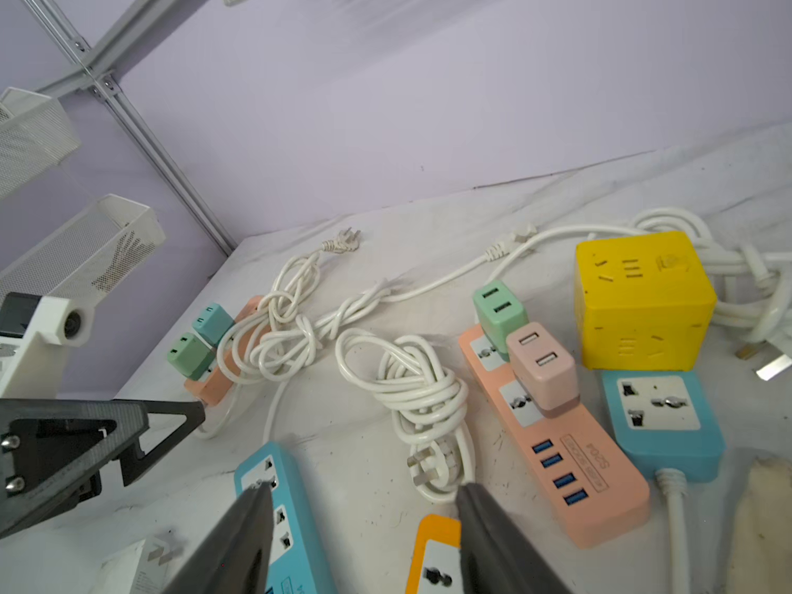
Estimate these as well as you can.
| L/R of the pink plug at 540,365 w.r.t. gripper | right |
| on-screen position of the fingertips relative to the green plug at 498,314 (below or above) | below |
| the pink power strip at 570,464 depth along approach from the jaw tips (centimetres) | 8.9 |
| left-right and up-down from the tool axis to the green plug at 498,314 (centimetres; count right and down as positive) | [9.8, 3.3] |
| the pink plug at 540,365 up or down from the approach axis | down |
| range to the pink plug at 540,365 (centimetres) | 21.4 |
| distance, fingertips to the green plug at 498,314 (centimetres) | 19.3 |
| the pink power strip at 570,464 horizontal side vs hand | right |
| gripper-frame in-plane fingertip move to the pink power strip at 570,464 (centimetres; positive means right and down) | [12.7, 8.9] |
